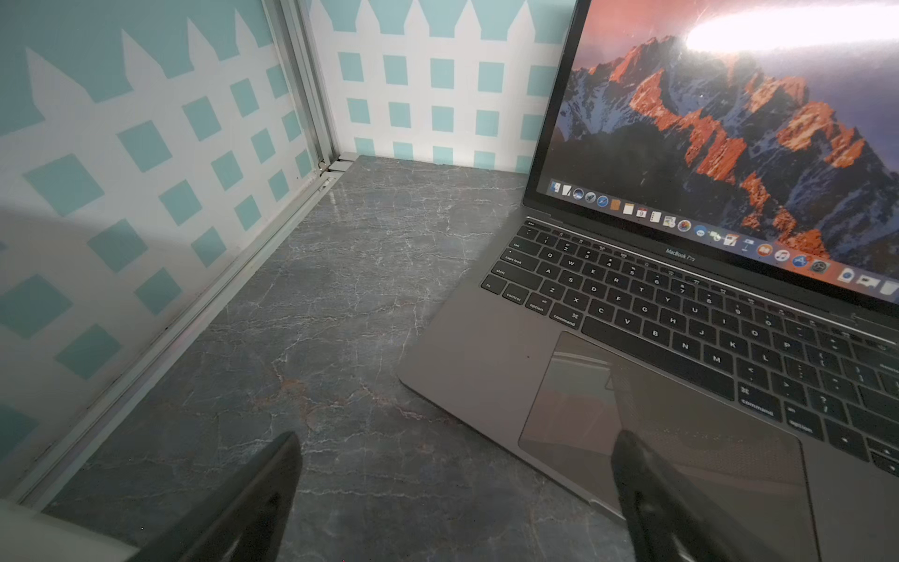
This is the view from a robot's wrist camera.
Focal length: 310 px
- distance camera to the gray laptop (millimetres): 272
